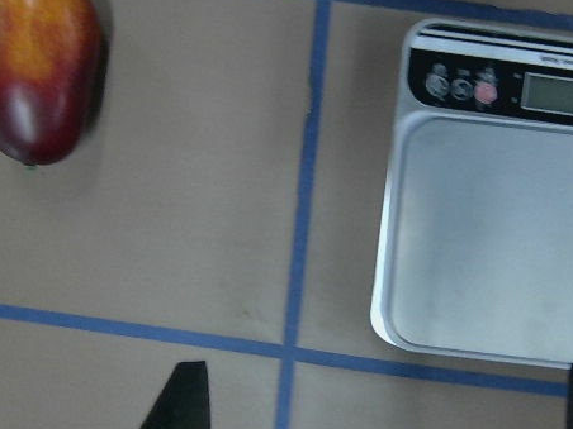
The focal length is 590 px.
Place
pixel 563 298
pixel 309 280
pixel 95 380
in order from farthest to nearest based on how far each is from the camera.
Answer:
pixel 95 380 > pixel 309 280 > pixel 563 298

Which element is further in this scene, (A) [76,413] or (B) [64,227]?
(A) [76,413]

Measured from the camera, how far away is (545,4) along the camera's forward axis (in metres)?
0.358

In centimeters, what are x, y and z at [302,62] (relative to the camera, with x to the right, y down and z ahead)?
(1.0, -9.8, 37.9)

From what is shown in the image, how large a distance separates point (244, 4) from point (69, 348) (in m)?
0.266

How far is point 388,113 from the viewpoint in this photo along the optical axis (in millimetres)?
380

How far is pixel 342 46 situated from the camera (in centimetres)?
37.4

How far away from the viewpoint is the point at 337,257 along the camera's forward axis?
40.3cm

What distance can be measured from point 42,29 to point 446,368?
336 millimetres

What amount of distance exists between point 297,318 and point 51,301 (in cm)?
17.0

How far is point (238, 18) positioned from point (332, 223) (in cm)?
14.7

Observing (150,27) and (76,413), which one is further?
(76,413)

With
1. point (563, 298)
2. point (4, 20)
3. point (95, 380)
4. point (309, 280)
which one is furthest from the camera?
point (95, 380)

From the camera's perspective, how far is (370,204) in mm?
393

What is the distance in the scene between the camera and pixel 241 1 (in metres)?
0.374

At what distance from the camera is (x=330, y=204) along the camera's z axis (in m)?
0.396

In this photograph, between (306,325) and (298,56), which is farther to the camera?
(306,325)

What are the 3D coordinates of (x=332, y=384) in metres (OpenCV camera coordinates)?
(0.033, 0.119, 0.422)

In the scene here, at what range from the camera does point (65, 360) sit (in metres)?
0.435

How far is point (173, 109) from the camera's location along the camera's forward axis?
1.286 ft

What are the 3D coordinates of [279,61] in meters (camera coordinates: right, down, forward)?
(-0.004, -0.099, 0.380)

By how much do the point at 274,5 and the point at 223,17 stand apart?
3.3cm

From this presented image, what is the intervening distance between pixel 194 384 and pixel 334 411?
0.316 m
